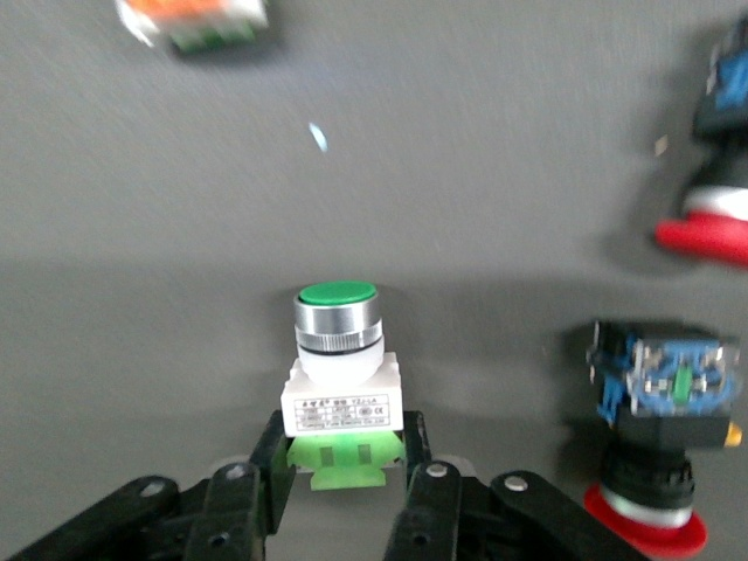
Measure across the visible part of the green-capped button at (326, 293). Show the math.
True size: about 2.5 cm
Edges: (299, 293), (375, 293)
Size in the image = 375 - 299 = 76 px
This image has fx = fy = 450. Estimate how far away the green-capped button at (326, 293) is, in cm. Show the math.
Depth = focal length * true size / size in the image = 450 * 2.5 / 76 = 14.8 cm
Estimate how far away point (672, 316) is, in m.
0.167
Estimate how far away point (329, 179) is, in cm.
15.2
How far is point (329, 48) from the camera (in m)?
0.143
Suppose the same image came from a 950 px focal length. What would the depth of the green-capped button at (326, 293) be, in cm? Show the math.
Depth = focal length * true size / size in the image = 950 * 2.5 / 76 = 31.2 cm
